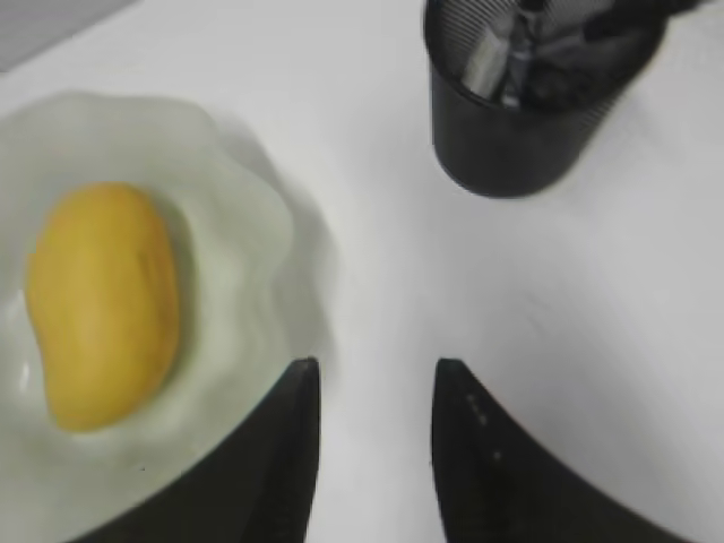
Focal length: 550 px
* **larger camera distance point (346, 372) or point (468, 428):** point (346, 372)
* **depth reading for point (695, 200):** 27 centimeters
* **larger camera distance point (658, 510) or point (310, 459):** point (658, 510)
* **Euclidean point (695, 200)–point (346, 372):** 19 centimeters
